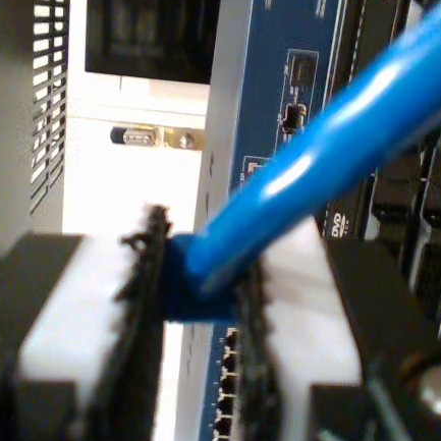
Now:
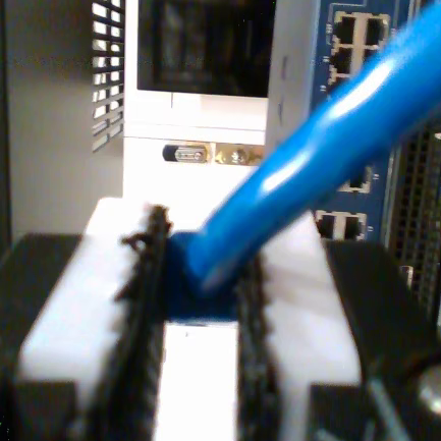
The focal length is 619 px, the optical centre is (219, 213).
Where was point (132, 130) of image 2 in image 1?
[76, 110]
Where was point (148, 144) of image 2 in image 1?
[94, 125]
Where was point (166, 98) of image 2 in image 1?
[114, 81]
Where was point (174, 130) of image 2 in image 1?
[122, 113]
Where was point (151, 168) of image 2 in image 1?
[98, 150]
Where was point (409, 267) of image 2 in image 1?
hidden
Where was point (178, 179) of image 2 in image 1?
[126, 162]
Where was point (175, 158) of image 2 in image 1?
[123, 141]
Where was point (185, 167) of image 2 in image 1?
[135, 151]
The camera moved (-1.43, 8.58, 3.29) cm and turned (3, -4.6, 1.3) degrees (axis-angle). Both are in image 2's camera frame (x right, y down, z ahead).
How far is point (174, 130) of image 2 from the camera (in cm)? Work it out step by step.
In image 1: (122, 113)
Lens distortion: small
With the camera's turn undone = (122, 113) rotated by (-3, 4.6, -1.3) degrees = (171, 148)
Parallax in y = 148 - 130 = 18 px
Pixels from centre = 148 - 213 = -65 px
Depth = (focal length * move down - pixels from centre * move ahead) / parallax = (619 * 8.58 - (-65) * 3.29) / 18 = (5311.02 - (-213.85)) / 18 = 5524.87 / 18 = 306.9 cm
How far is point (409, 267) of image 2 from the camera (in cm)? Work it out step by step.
In image 1: hidden, so can't triangulate
Estimated depth: about 32.1 cm
